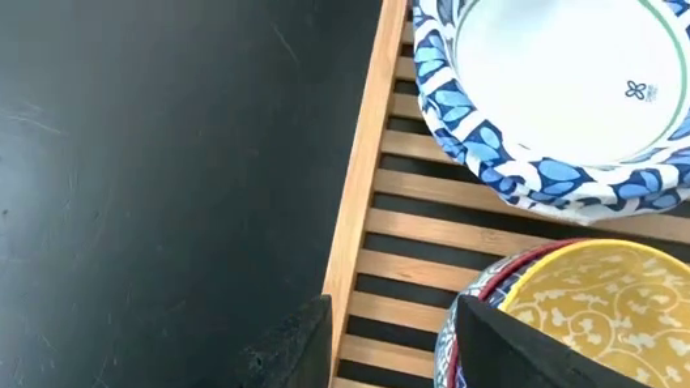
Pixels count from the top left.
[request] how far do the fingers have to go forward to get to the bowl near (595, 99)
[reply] About 157 mm.
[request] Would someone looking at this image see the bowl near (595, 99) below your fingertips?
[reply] No.
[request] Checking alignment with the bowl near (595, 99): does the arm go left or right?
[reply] The answer is right.
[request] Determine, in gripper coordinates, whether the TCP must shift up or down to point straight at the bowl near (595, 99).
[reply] Go up.
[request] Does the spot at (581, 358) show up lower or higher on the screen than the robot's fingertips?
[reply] In the picture, the spot at (581, 358) appears lower than the robot's fingertips.
